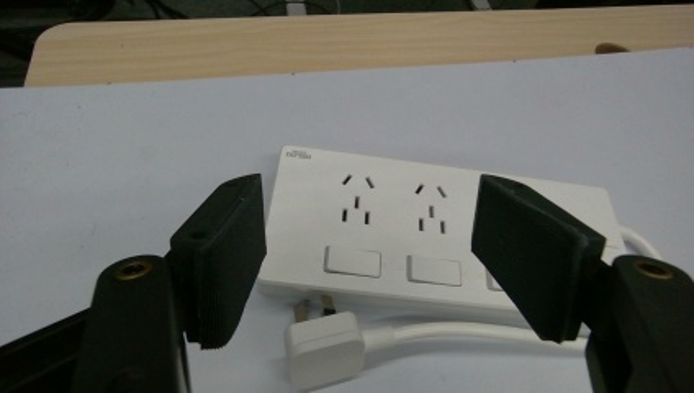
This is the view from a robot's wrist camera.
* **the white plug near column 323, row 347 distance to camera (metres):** 0.16
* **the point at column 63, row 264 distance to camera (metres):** 0.19
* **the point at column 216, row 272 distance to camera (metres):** 0.07
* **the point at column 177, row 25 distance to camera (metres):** 0.32
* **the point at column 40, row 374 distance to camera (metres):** 0.06
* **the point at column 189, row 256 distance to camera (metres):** 0.07
